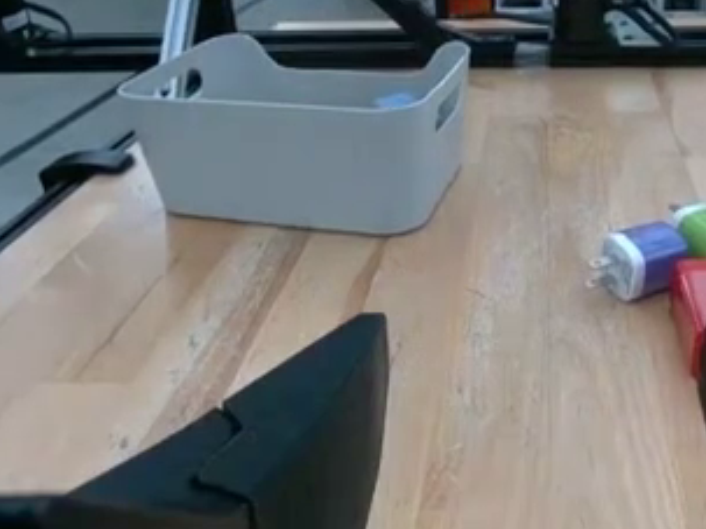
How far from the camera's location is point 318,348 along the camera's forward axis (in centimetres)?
9.4

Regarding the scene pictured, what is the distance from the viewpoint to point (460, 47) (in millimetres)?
511

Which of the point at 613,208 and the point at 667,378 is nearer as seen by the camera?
the point at 667,378

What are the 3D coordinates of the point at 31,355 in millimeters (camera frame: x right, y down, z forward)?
(-151, 43, 391)

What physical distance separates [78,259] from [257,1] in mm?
3161

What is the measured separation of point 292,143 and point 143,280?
11.3cm

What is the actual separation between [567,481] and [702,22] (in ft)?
2.329

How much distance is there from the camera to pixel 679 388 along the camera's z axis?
0.314m

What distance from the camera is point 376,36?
826 mm

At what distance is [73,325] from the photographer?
0.412 meters

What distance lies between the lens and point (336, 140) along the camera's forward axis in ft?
1.432

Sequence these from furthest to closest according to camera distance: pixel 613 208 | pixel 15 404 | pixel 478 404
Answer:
pixel 613 208
pixel 15 404
pixel 478 404

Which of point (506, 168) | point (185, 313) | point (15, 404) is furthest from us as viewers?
point (506, 168)

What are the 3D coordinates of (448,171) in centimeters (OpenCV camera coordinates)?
(6.6, -6.4, 51.0)

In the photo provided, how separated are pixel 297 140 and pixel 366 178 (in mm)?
46

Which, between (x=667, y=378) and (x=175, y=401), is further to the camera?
(x=175, y=401)

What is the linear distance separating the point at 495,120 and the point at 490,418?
35.9cm

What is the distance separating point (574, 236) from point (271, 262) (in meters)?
0.177

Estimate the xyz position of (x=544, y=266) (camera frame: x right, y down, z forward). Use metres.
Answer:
(0.107, 0.001, 0.410)

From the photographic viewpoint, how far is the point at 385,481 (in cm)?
29.3

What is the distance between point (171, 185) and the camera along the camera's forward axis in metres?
0.495

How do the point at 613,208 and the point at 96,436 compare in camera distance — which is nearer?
the point at 96,436

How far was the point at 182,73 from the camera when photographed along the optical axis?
0.530 meters
